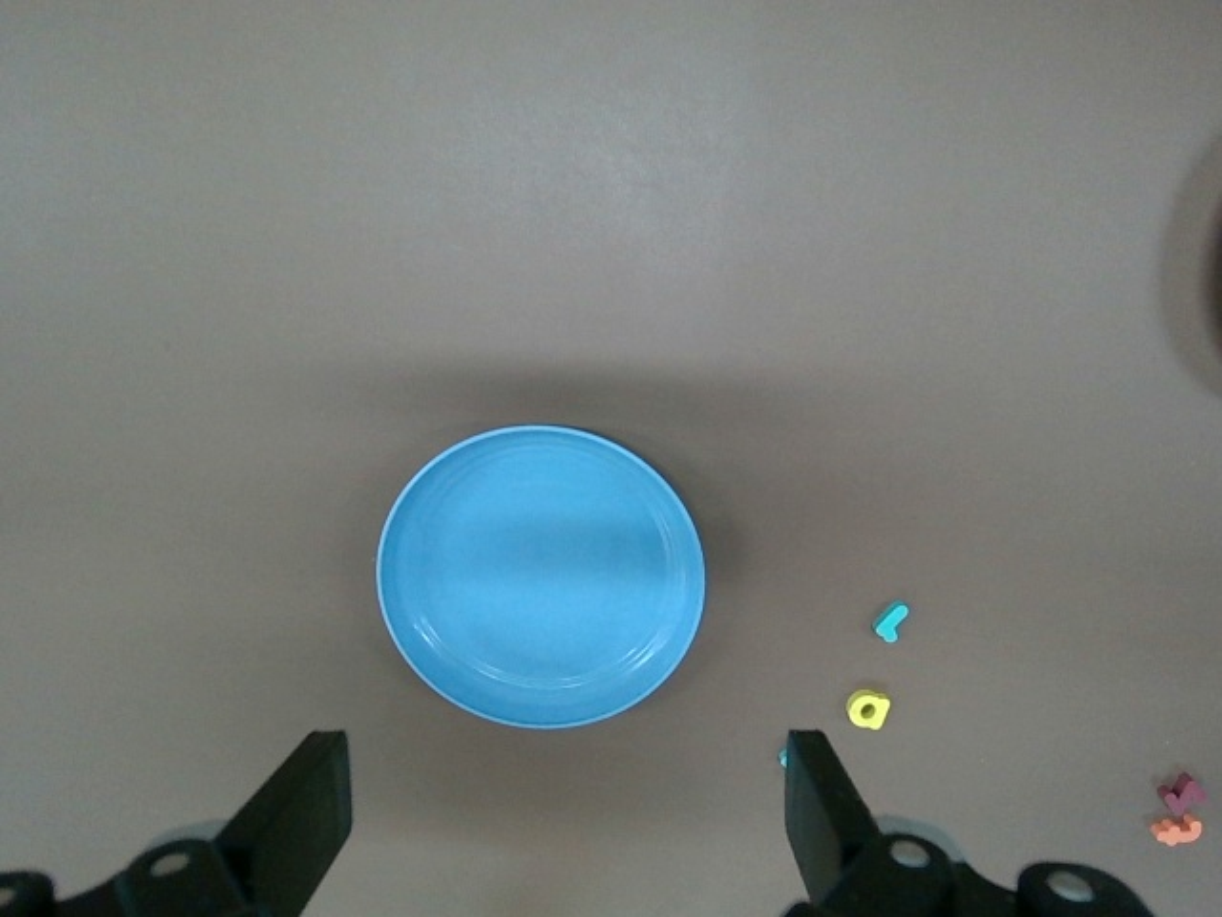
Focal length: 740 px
Q1. For a two-finger grasp, how wide is the blue plate at (541,562) (cm)?
A1. roughly 19.8 cm

